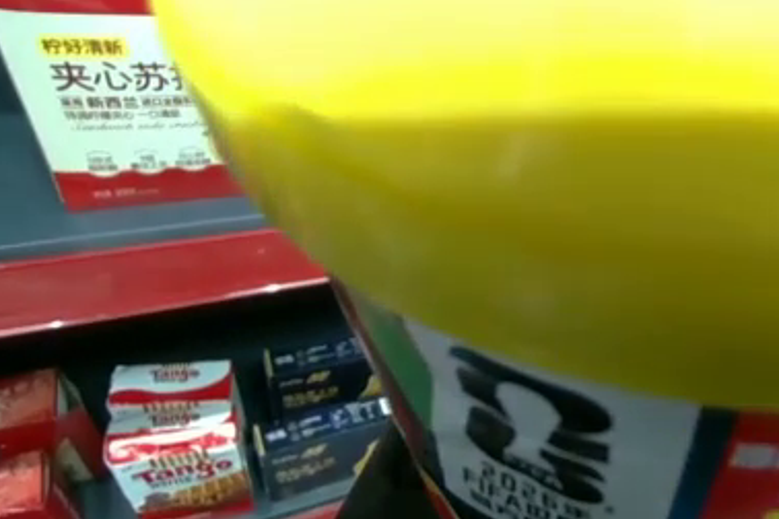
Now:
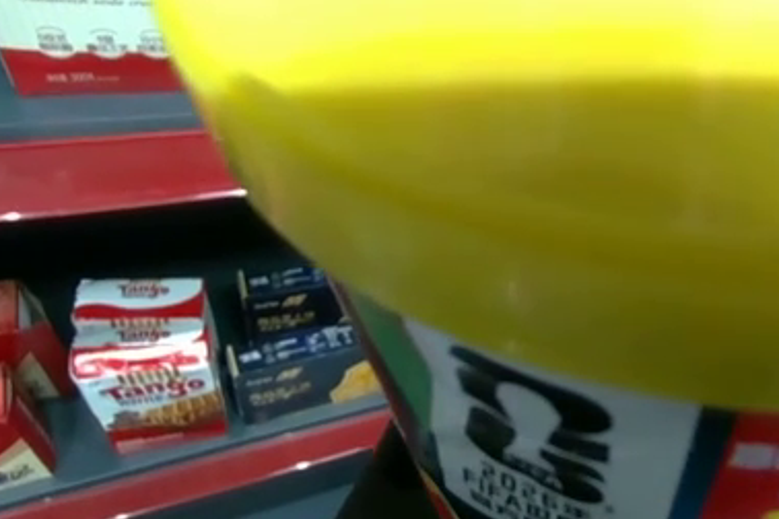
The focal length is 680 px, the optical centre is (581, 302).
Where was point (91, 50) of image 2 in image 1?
[134, 168]
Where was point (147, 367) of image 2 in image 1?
[177, 450]
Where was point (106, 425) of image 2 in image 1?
[137, 507]
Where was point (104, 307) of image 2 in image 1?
[137, 393]
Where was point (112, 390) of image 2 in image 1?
[144, 473]
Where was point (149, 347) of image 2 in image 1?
[180, 430]
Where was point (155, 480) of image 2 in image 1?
out of view
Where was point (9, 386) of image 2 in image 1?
[46, 473]
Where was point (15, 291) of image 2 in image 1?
[54, 379]
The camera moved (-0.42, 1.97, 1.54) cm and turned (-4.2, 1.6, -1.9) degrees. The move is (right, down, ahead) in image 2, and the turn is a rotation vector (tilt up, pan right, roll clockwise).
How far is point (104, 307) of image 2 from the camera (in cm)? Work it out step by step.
Match in image 1: (137, 393)
Lens distortion: small
Without the rotation = (137, 393) rotated by (4.2, -1.6, 1.9) degrees = (110, 329)
Disparity in y = 329 - 307 = 22 px
Pixels from centre = 329 - 302 = 27 px
Depth = (focal length * move down - pixels from centre * move ahead) / disparity = (680 * 1.97 - 27 * 1.54) / 22 = (1339.6 - 41.58) / 22 = 1298.02 / 22 = 59.0 cm
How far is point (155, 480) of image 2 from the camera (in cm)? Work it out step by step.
Match in image 1: out of view, so can't triangulate
Depth: about 65.0 cm
